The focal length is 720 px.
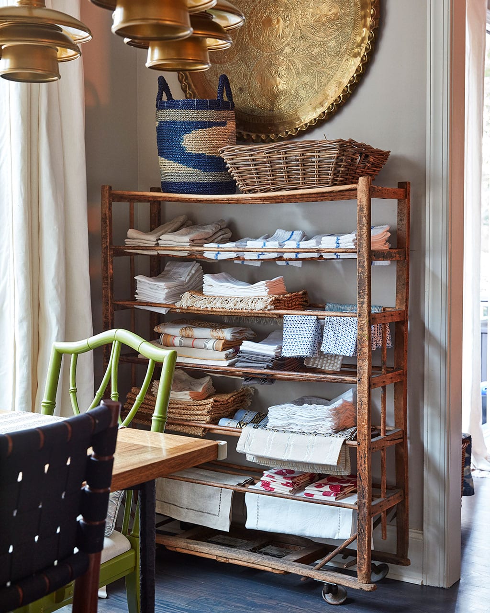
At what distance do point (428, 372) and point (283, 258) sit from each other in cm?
66

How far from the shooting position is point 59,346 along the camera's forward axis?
81.7 inches

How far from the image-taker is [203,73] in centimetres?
295

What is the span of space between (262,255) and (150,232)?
602 mm

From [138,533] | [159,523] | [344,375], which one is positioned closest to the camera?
[138,533]

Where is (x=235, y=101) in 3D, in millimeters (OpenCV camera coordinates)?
(-38, -825, 2902)

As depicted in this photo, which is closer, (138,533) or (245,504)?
(138,533)

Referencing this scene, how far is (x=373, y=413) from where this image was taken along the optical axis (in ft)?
8.85

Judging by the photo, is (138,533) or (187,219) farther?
(187,219)

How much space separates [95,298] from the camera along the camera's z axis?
2.97m

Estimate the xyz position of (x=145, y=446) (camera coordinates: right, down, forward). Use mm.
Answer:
(-212, 299, 1538)

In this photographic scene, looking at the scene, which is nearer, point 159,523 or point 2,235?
point 2,235

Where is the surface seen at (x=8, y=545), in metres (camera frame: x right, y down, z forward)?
(-0.33, 0.33, 1.01)

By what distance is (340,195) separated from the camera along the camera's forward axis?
245cm

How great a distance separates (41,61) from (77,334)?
145 cm

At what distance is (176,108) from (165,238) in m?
0.48

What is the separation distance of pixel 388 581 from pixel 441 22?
197 centimetres

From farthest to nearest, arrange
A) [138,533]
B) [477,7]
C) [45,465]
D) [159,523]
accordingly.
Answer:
[477,7] > [159,523] > [138,533] > [45,465]

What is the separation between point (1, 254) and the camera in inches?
98.3

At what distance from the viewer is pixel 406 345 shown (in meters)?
2.56

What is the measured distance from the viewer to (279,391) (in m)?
2.88

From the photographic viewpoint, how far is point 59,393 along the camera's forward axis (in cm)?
263

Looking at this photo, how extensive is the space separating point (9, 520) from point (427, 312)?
6.05ft
